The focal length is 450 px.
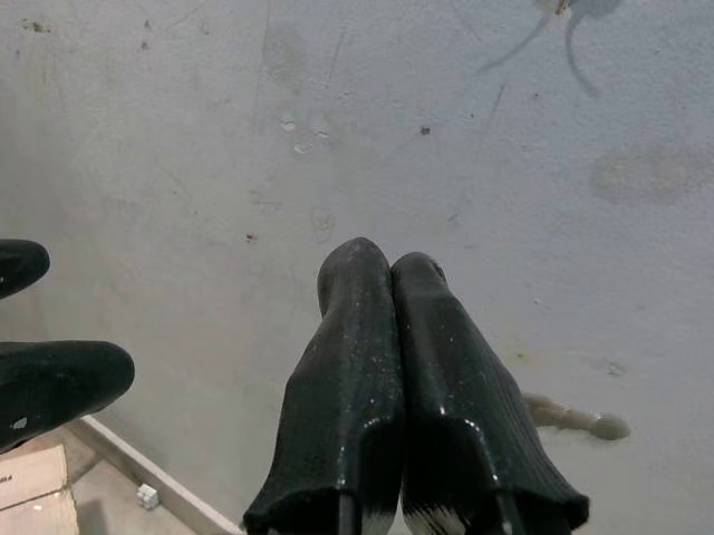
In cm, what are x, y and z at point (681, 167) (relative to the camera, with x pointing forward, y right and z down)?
(33.2, 23.9, -6.9)

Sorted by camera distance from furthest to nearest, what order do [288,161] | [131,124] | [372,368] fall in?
[131,124] → [288,161] → [372,368]

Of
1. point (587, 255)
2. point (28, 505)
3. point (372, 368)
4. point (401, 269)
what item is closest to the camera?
point (372, 368)

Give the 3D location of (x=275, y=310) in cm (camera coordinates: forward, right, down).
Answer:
(58.7, -10.6, 6.4)

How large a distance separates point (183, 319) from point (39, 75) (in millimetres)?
427

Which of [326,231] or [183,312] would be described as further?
[183,312]

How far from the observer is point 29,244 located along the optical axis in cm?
17.5

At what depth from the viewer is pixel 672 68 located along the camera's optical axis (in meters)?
0.32

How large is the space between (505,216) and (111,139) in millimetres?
560

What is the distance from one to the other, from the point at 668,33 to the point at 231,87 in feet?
1.34

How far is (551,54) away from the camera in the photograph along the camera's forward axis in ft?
1.15

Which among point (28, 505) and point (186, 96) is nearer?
point (186, 96)

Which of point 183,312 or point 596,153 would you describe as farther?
point 183,312

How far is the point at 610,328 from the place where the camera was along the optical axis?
0.39m

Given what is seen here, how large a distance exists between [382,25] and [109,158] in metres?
0.47

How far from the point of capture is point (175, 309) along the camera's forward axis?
0.69 m

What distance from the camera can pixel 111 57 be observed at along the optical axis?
0.59 metres

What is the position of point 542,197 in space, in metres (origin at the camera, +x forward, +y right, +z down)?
(0.385, 0.159, -0.054)

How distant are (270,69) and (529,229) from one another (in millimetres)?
308

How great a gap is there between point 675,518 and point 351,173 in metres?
0.44

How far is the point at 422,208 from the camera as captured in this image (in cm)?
44.1

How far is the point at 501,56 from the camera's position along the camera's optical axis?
1.203 ft

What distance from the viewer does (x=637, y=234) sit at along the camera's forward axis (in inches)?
14.11
